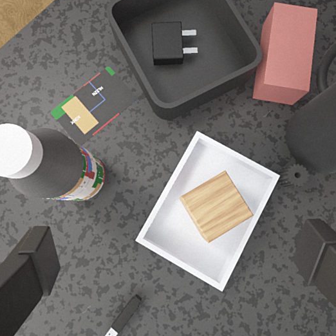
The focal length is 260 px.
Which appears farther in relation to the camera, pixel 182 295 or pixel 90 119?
pixel 90 119

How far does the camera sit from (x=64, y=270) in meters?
0.269

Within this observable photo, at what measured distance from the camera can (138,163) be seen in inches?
11.25

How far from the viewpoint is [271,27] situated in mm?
271

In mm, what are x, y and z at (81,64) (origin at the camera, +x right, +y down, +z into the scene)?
(-101, -121, 303)

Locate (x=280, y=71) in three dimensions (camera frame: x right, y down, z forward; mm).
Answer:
(115, -98, 262)

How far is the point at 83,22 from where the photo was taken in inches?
12.25

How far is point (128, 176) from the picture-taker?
0.930 feet

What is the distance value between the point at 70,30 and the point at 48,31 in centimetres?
2.7

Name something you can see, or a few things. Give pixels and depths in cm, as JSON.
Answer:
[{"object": "cube", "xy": [215, 206], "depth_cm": 22.9}, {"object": "bottle", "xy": [42, 163], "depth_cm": 16.2}, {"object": "card", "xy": [94, 105], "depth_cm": 29.5}, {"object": "plug", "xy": [124, 317], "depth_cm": 25.2}, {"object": "gear", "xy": [293, 176], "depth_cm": 25.9}, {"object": "tray", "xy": [178, 226], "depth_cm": 27.3}]

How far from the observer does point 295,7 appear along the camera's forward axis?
0.896ft

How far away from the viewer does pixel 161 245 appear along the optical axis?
0.270m

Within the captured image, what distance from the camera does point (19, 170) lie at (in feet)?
0.472

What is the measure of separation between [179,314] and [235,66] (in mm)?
277

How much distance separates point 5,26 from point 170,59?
0.430 metres

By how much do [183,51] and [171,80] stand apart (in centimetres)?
3.2
